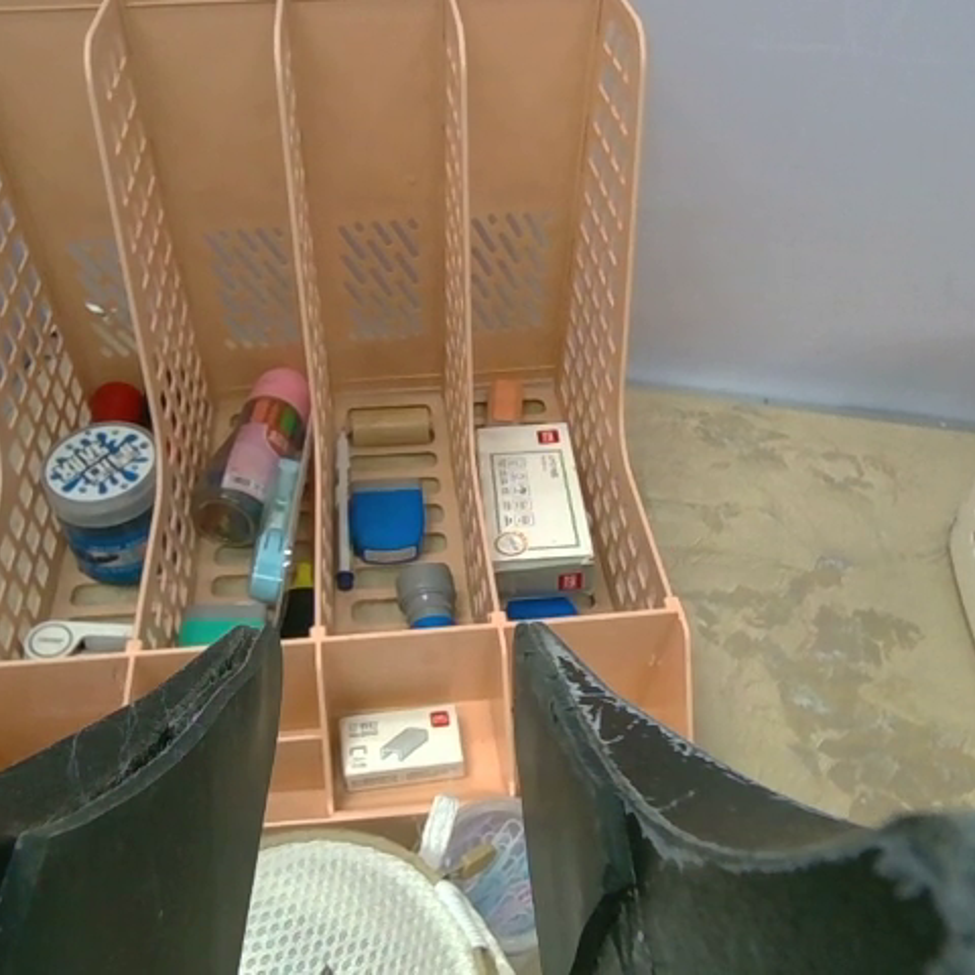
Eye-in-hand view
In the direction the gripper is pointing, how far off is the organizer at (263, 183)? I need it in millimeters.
Approximately 376 mm.
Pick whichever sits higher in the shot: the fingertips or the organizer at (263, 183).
The organizer at (263, 183) is higher in the shot.
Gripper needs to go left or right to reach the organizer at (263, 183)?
The organizer at (263, 183)? left.
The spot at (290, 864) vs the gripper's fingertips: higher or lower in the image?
The spot at (290, 864) is lower in the image.
